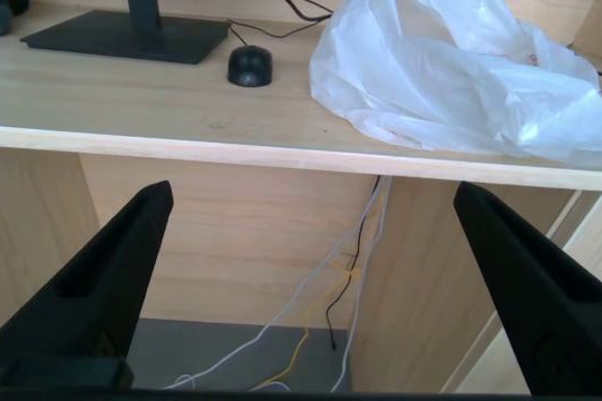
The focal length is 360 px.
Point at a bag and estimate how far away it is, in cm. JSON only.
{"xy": [447, 78], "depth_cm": 25.9}
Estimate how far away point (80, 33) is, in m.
0.496
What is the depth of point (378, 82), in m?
0.311
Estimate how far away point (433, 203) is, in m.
0.610
